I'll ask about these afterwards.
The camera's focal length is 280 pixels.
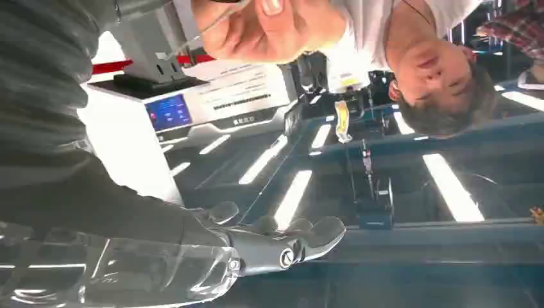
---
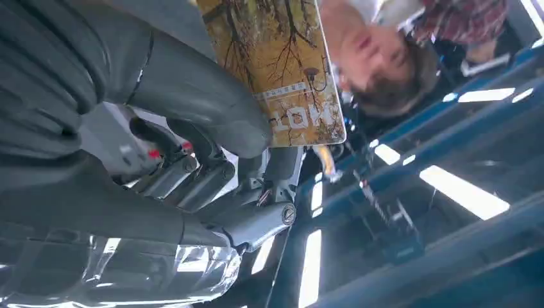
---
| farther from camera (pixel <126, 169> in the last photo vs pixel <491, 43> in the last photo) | Pixel <491, 43> in the last photo. |
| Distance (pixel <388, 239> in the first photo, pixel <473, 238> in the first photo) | 0.57 metres. |
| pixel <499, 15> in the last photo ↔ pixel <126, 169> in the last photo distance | 2.18 metres. |
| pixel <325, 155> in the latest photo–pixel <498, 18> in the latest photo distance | 1.27 metres. |
